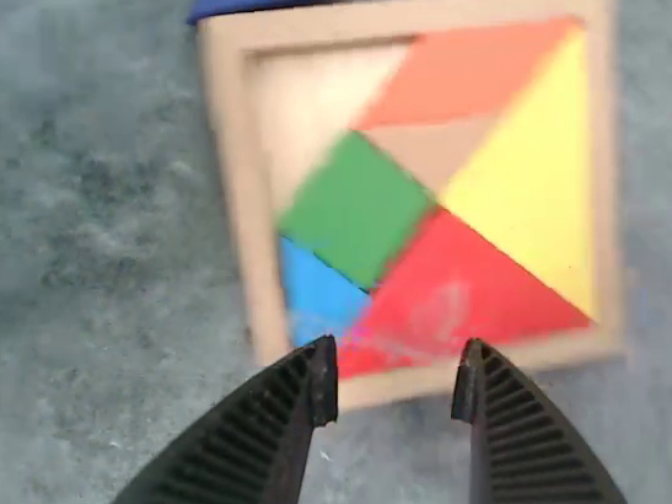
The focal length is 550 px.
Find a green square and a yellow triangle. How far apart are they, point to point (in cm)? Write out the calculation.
Green square: pixel (354, 205), depth ≈ 17.7 cm
Yellow triangle: pixel (532, 205), depth ≈ 18.7 cm
Difference across the image ≈ 6.0 cm
Depth difference = 18.7 − 17.7 = 1.0 cm
Straight-line distance = √(difference across the image² + depth difference²) = √(6.0² + 1.0²) = 6.1 cm
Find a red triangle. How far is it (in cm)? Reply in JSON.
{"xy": [458, 288], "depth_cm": 18.6}
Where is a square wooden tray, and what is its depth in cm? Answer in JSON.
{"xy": [232, 169], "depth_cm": 17.0}
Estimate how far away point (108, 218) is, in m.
0.17
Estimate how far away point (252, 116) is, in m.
0.17
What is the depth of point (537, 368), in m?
0.20
